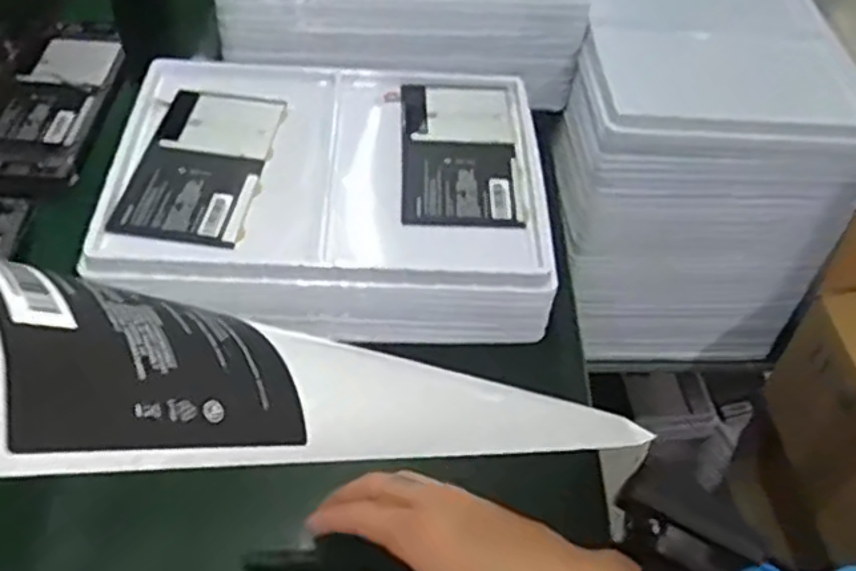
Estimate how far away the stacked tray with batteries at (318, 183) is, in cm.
62.1
